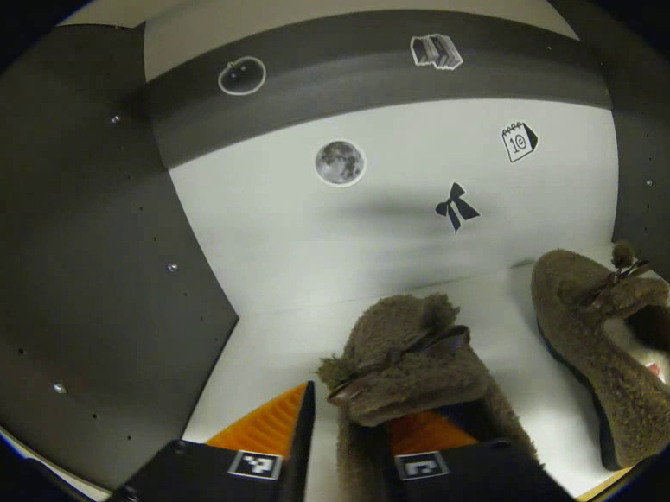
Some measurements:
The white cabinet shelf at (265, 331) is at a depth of 10.9 inches.
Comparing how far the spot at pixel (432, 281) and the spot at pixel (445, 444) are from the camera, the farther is the spot at pixel (432, 281).
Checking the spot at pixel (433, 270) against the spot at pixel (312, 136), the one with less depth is the spot at pixel (312, 136).
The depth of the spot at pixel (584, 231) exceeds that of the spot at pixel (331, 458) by 4.1 inches.
